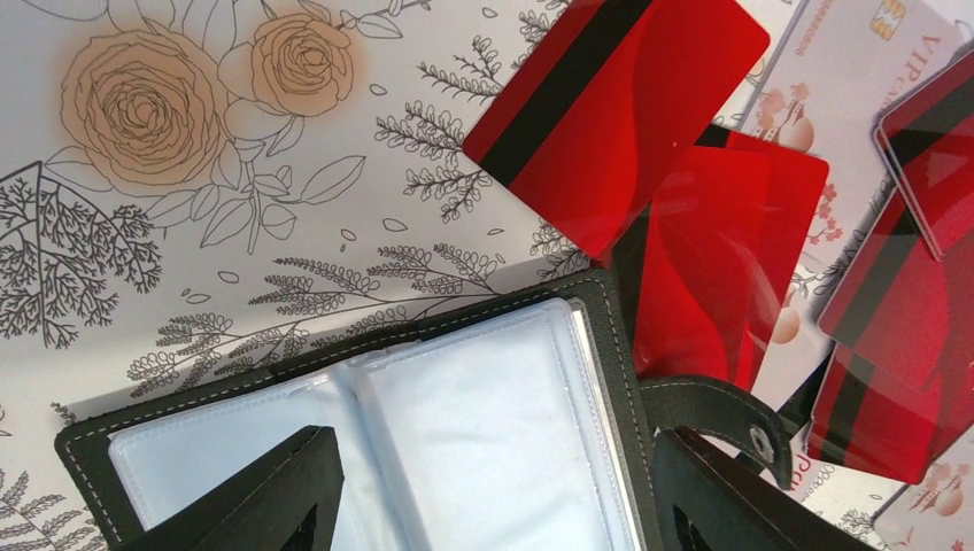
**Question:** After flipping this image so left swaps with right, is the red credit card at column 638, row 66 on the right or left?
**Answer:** left

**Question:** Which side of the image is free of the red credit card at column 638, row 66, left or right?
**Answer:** left

